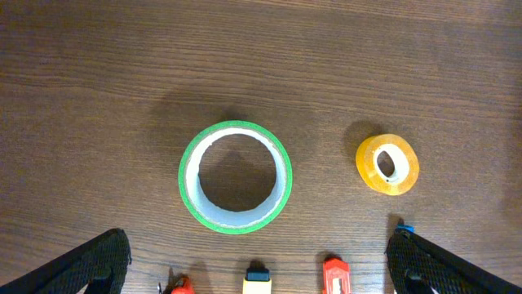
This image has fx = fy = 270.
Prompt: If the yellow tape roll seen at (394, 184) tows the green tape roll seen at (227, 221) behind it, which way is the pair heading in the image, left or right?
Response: right

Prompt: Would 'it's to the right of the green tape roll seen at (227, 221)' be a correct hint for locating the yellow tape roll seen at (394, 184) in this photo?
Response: yes

